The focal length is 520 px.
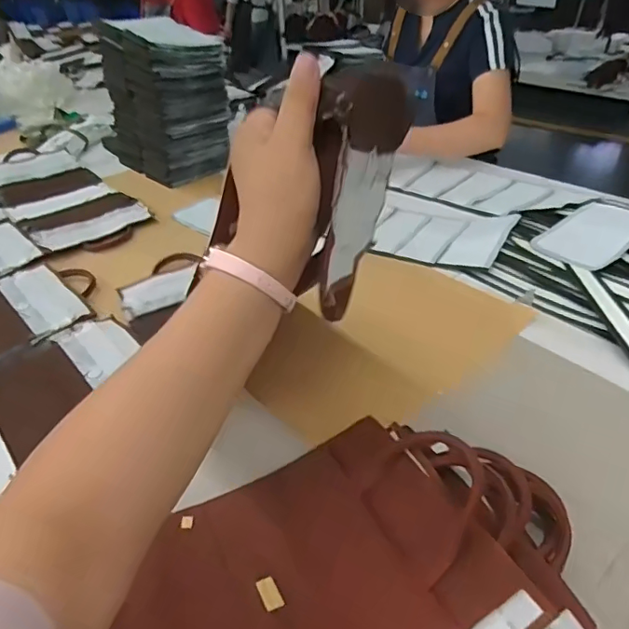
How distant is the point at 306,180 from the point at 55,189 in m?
1.22

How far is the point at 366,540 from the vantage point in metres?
0.48

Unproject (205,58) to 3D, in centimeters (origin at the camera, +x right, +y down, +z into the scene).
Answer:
(-24.9, -58.4, 119.1)

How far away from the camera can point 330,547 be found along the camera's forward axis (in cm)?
48.4

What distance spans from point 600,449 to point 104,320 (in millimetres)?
721

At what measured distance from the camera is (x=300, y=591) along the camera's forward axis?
1.505 ft

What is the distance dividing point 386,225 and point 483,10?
61.2 cm

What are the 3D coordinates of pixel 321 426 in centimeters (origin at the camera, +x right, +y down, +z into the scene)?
(1.1, 16.3, 76.5)

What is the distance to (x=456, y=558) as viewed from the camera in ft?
1.46

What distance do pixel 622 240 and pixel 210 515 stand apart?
2.447 feet

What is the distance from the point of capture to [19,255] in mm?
1037

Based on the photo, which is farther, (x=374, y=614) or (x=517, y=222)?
(x=517, y=222)

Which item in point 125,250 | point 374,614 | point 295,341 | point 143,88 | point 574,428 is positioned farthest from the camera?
point 143,88

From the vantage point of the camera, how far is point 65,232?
3.529ft

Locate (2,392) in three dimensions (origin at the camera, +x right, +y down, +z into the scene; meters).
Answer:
(-0.430, 0.108, 0.711)

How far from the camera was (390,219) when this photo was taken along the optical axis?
1.05 metres

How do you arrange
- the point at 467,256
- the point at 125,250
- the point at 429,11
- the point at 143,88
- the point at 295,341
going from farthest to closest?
the point at 429,11 > the point at 143,88 > the point at 125,250 > the point at 467,256 > the point at 295,341

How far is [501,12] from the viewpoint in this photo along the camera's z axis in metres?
1.24

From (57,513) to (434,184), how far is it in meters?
1.07

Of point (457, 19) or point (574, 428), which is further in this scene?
point (457, 19)

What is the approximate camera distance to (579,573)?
19.67 inches

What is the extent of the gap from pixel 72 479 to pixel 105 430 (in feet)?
0.10
